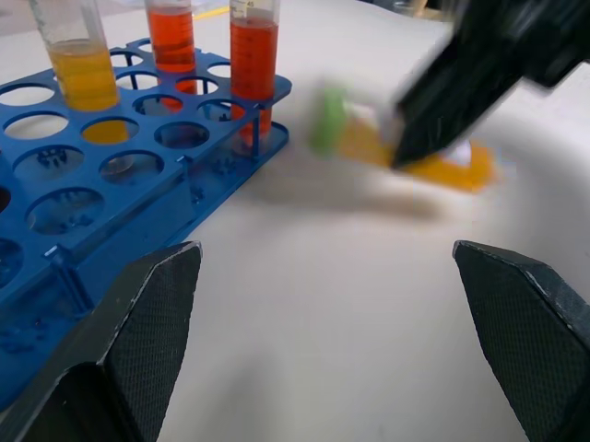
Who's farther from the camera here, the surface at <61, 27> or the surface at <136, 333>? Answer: the surface at <61, 27>
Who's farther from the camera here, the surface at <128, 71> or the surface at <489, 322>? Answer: the surface at <128, 71>
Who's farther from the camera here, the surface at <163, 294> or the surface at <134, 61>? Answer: the surface at <134, 61>
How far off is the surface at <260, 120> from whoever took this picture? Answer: approximately 24.3 cm
